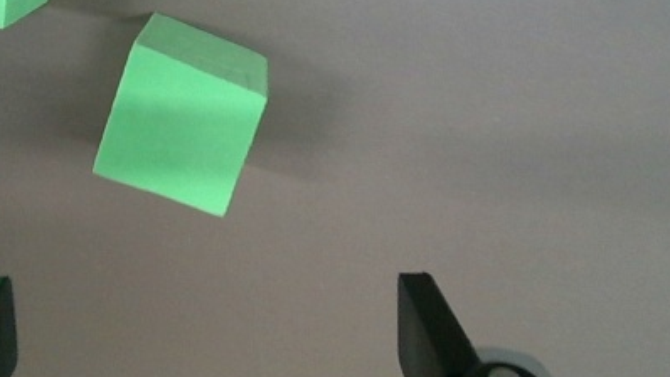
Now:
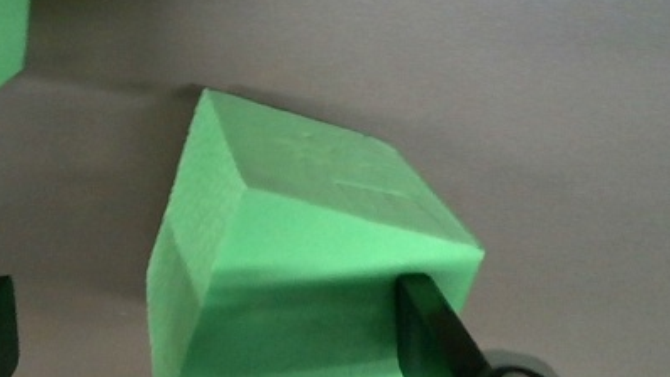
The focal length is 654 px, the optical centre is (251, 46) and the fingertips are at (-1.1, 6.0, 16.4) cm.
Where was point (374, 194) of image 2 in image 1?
[220, 67]
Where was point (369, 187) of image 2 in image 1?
[220, 65]
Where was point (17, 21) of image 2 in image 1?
out of view
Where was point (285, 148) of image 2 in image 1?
[180, 40]
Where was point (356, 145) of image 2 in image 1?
[235, 51]
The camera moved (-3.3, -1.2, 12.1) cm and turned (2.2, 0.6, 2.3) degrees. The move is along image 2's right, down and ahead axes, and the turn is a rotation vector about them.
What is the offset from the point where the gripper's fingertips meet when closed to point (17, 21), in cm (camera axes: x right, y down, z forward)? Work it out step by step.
In image 1: out of view, so can't triangulate
Depth: about 18.0 cm
Right of the camera = (x - centre x) * depth / focal length = (17 - 251) * 18.0 / 654 = -6.4 cm
Down from the camera = (y - centre y) * depth / focal length = (21 - 46) * 18.0 / 654 = -0.7 cm
Offset = (right, down, depth) - fingertips = (-6.4, -0.7, 18.0) - (-1.1, 6.0, 16.4) = (-5.3, -6.7, 1.6) cm
If I closed now, would that point be between the fingertips? no
